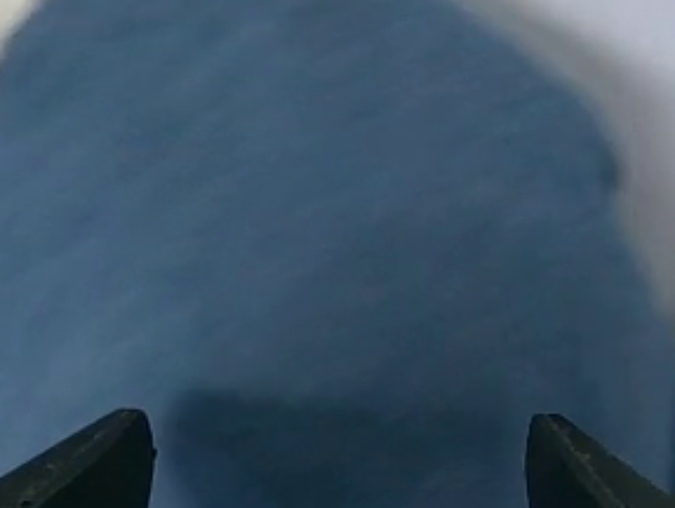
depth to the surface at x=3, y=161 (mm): 178
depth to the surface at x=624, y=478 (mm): 107
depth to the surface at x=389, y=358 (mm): 159
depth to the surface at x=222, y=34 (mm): 177
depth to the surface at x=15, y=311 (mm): 172
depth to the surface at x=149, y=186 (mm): 170
